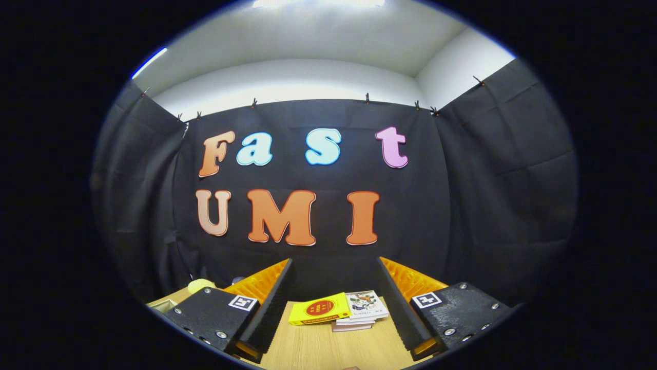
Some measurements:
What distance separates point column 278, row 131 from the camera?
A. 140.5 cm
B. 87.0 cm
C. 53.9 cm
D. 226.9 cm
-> B
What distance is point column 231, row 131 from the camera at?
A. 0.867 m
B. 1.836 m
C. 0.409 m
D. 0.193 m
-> A
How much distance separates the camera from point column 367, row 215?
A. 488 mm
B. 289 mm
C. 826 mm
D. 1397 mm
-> C
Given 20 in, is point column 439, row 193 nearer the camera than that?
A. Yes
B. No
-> B
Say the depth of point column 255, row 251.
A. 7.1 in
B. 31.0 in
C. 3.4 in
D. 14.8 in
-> B
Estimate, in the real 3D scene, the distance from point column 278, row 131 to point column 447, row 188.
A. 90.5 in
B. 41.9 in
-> B
